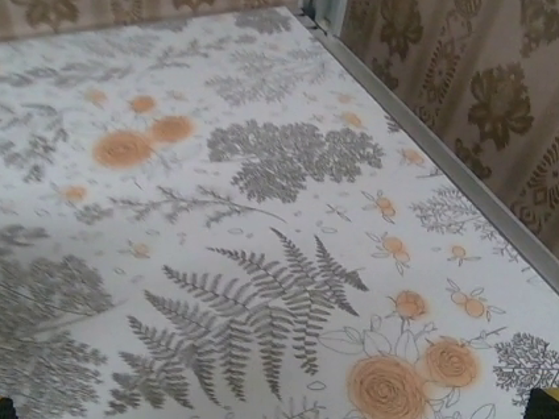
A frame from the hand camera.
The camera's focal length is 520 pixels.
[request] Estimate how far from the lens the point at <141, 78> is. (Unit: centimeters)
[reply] 42.5 cm
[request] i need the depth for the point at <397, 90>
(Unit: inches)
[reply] 20.8 in
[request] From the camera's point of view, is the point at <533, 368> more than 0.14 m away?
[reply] yes
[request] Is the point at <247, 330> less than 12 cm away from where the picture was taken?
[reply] no
